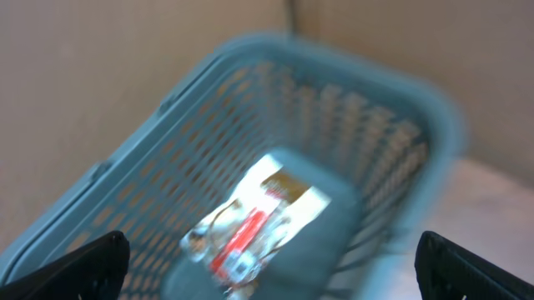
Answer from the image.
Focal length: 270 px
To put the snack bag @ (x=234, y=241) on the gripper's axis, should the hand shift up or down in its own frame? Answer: down
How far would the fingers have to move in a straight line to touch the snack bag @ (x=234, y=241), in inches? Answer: about 14.9in
